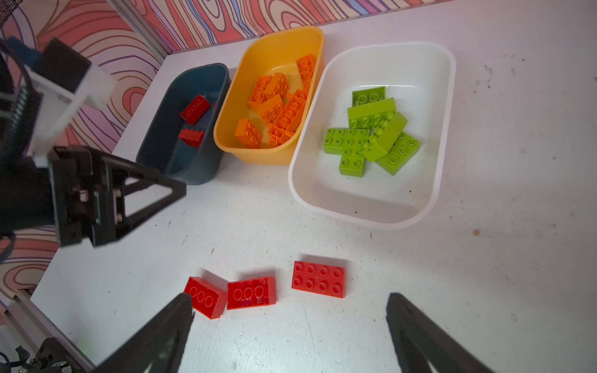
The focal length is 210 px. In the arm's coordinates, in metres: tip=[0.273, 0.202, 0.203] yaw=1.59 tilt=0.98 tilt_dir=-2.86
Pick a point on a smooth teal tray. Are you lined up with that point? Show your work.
Smooth teal tray: at (194, 171)
Going straight down, the gripper lands at: (339, 300)
Offset right in the image ~ -0.216 m
Offset up in the image ~ 0.185 m
Image right, in the arm's axes = (cos(yaw), sin(yaw)) = (cos(1.59), sin(1.59)) = (-0.019, 1.000)
Image up, in the arm's axes = (-sin(yaw), cos(yaw)) = (-1.000, -0.019)
Move = offset right * image right + offset up * image up = -0.216 * (-0.019, 1.000) + 0.185 * (-1.000, -0.019) = (-0.181, -0.220) m
New position = tip + move = (0.273, 0.202) + (-0.181, -0.220) = (0.092, -0.018) m
Length of the move = sqrt((-0.181)**2 + (-0.220)**2) = 0.285 m
Lined up (within 0.02 m)? 0.285 >= 0.02, so no
